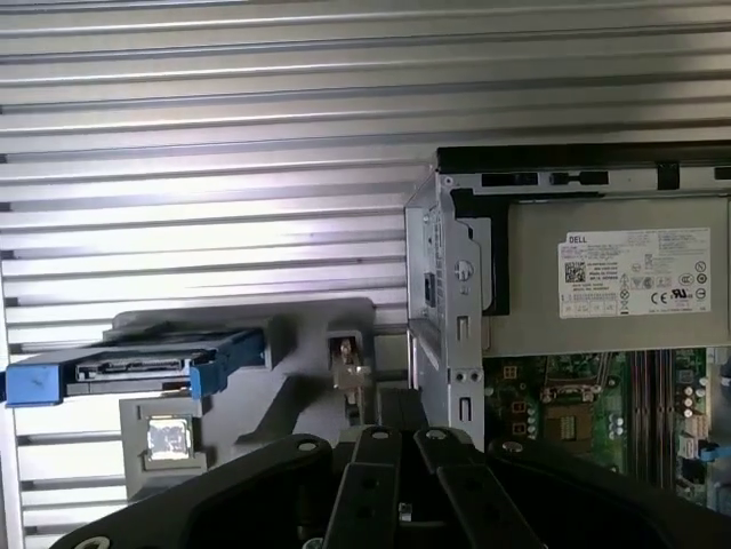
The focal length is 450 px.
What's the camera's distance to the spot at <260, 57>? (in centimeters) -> Maybe 36.5 centimeters.
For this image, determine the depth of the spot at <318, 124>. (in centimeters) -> Roughly 36.9 centimeters from the viewpoint.
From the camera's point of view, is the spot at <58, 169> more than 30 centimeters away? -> yes
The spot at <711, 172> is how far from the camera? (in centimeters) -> Somewhere near 21.3 centimeters.
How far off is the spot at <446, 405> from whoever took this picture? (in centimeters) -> Roughly 21.6 centimeters.
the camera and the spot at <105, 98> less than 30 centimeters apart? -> no
